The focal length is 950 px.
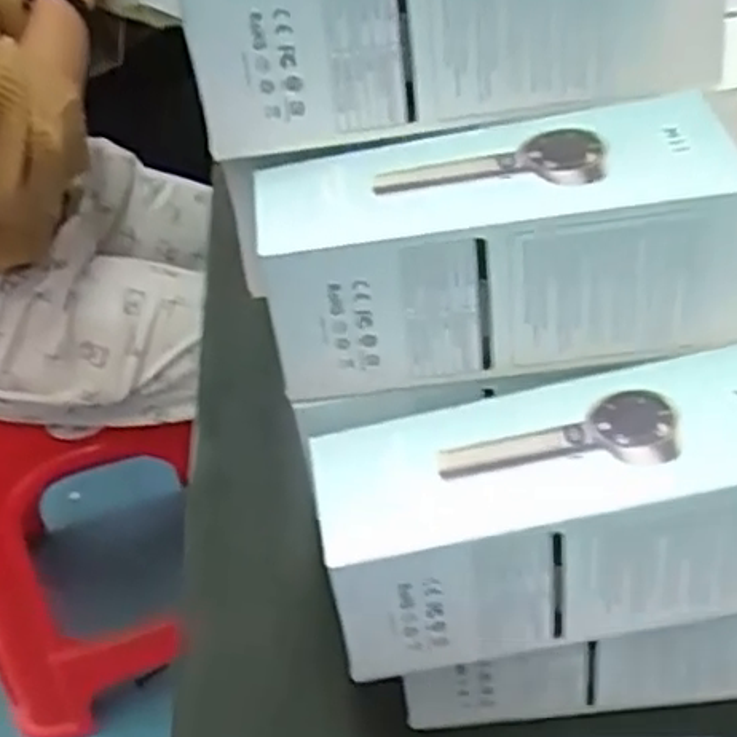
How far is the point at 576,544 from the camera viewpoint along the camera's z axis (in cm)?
27.6

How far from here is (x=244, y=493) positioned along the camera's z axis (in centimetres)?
53.1

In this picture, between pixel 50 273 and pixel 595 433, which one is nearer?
pixel 595 433

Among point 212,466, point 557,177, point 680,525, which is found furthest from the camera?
point 212,466

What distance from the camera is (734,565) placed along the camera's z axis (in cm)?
29.2

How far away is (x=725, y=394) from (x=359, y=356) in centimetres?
12.2

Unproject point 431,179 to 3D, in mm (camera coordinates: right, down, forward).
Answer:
(22, -63, 326)

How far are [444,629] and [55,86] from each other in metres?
0.673

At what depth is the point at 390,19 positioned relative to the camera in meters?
0.328

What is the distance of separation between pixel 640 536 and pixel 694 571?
0.029 m

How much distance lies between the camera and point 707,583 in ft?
0.968

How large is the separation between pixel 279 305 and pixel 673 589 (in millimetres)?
157

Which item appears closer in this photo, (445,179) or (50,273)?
(445,179)

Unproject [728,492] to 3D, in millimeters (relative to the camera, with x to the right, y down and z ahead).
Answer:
(108, 37, 272)

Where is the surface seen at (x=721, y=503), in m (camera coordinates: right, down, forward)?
(0.107, 0.041, 0.275)

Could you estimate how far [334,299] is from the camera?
308mm

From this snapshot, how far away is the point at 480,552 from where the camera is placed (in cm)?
27.4

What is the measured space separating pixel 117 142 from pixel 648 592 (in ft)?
3.363

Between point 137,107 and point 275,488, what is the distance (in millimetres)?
726

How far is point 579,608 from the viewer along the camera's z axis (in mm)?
293

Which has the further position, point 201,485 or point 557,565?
point 201,485

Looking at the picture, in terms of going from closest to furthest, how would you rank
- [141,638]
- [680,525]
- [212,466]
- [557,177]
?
[680,525] < [557,177] < [212,466] < [141,638]

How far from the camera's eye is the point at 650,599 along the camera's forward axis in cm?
29.5
